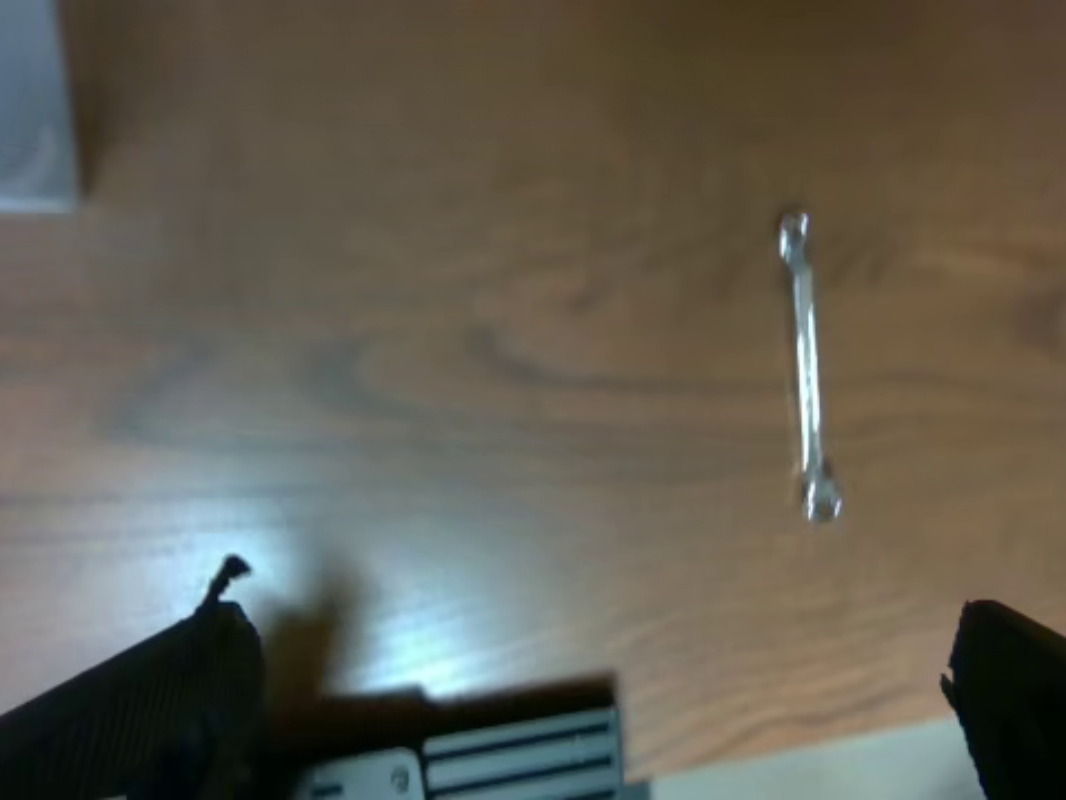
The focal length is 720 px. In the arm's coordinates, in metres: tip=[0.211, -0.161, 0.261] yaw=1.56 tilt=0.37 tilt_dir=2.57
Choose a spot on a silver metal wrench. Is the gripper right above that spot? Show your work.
Silver metal wrench: at (816, 470)
Spot straight below the gripper: (492, 401)
Offset right in the picture ≈ 0.174 m
Offset up in the picture ≈ -0.040 m
Picture right, in the arm's axes = (cos(yaw), sin(yaw)) = (cos(1.56), sin(1.56)) = (0.011, 1.000)
Picture up, in the arm's axes = (-sin(yaw), cos(yaw)) = (-1.000, 0.011)
Move = offset right · picture right + offset up · picture up = 0.174 · (0.011, 1.000) + (-0.040) · (-1.000, 0.011) = (0.042, 0.174) m
Target = tip + move = (0.211, -0.161) + (0.042, 0.174) = (0.253, 0.013) m
Length of the move = √(0.042² + 0.174²) = 0.179 m
Lined up (within 0.02 m)? 0.179 ≥ 0.02, so no
